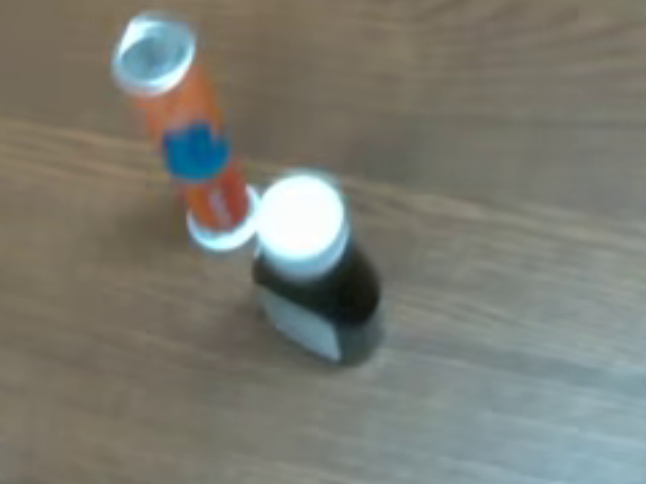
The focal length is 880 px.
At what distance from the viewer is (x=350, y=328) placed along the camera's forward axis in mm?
344

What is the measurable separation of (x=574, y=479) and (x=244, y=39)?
0.271 metres

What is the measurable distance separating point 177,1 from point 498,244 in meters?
0.221

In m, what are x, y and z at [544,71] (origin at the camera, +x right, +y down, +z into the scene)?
(0.115, -0.088, 0.440)

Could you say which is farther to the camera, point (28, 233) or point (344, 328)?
point (28, 233)

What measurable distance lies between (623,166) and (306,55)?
0.171m

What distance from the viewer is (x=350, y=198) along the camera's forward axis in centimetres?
42.2

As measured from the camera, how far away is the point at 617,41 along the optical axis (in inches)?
17.41

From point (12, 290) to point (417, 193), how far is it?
192 millimetres

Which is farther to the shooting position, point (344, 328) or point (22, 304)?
point (22, 304)

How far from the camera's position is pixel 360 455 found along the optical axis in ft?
1.230

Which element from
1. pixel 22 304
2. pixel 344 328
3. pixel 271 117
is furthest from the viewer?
pixel 271 117

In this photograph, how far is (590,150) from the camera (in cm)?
42.0

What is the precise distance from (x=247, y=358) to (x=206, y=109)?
123 mm

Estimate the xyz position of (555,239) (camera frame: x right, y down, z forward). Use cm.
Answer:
(10.9, -0.1, 40.3)

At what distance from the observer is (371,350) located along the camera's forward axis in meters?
0.385

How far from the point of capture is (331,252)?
0.300 meters

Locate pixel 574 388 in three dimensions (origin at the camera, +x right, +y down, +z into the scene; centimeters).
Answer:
(10.9, 6.3, 37.6)

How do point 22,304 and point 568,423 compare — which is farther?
point 22,304

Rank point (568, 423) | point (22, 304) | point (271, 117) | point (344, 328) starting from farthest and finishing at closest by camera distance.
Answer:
point (271, 117), point (22, 304), point (568, 423), point (344, 328)

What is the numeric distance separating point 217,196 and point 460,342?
12.3 centimetres

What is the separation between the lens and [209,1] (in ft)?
1.563

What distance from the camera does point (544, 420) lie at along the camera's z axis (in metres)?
0.372
